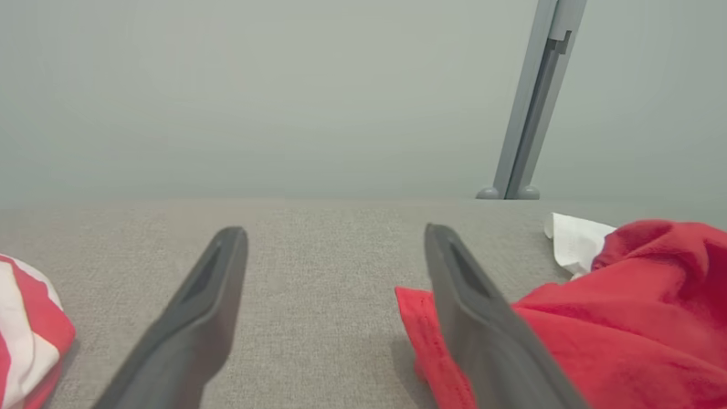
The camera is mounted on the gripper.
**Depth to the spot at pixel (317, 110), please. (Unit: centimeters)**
67.8

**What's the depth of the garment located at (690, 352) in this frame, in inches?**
8.9

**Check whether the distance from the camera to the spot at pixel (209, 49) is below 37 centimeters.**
No.

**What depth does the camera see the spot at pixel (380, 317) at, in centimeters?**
29.4

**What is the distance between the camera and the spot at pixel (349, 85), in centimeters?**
66.8

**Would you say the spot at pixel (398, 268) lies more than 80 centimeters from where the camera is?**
No.

